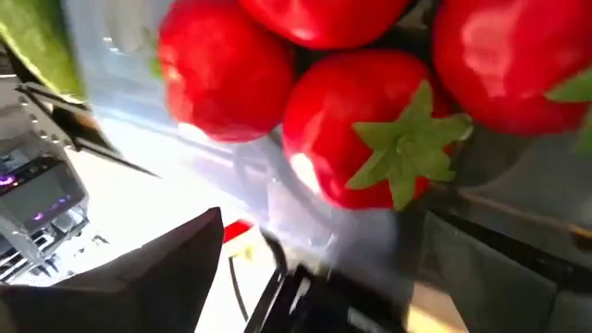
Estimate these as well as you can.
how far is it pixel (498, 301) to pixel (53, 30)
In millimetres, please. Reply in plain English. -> In the real scene, pixel (498, 301) and pixel (53, 30) are separated by 300 mm, point to point.
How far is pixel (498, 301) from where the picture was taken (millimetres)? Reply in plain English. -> In camera coordinates, pixel (498, 301) has a depth of 73 mm.
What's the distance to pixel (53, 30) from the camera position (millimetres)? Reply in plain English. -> The z-distance from the camera to pixel (53, 30) is 216 mm.
